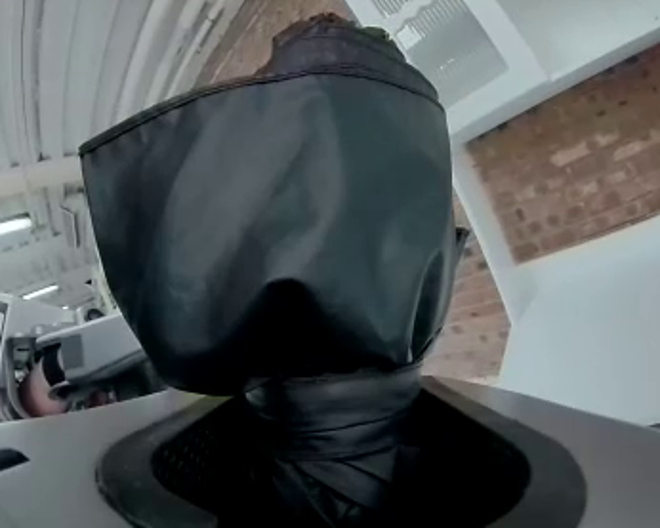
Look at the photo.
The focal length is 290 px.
In this photo, of the point at (205, 79) and the point at (414, 262), the more distant one is the point at (205, 79).
From the point at (361, 174) to the point at (266, 8) it is 1633 mm.
The point at (355, 128) appears at a camera distance of 66 mm.
